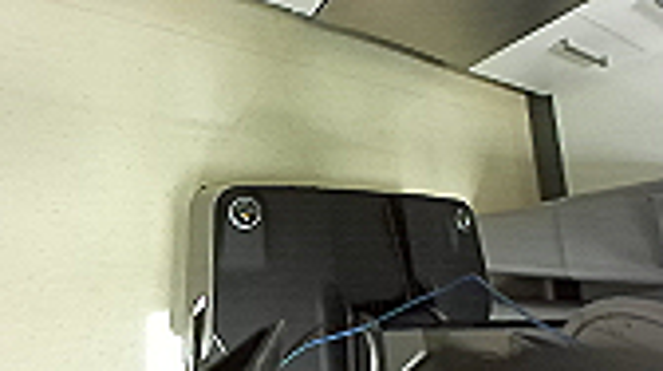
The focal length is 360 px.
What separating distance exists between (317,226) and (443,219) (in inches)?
13.31

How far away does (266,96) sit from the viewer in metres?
1.01

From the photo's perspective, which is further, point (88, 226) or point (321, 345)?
point (88, 226)

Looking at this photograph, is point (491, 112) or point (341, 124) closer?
point (341, 124)

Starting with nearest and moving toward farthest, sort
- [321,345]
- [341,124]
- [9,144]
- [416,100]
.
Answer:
[321,345], [9,144], [341,124], [416,100]

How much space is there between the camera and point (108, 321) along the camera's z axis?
0.75 meters

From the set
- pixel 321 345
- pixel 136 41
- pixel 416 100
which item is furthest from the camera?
pixel 416 100

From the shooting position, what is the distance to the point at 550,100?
1538 millimetres

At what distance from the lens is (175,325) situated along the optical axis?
0.80m

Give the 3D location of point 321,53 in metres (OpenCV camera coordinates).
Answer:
(-0.031, -0.418, 1.129)

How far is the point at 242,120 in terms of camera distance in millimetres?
963

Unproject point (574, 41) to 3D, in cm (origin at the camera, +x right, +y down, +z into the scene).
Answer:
(77.3, -45.9, 113.9)

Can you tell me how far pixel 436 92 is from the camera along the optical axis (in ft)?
4.44

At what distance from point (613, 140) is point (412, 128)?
76.2cm

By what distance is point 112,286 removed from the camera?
762mm

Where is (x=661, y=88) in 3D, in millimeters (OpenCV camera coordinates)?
(1113, -327, 1207)

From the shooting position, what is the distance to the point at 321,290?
0.65 metres

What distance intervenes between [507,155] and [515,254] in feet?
1.84

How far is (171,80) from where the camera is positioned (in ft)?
2.94

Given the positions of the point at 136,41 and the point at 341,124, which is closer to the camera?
the point at 136,41

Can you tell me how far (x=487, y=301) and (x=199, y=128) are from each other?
2.688 ft

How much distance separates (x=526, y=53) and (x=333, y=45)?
25.73 inches

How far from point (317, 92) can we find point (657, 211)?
0.88m
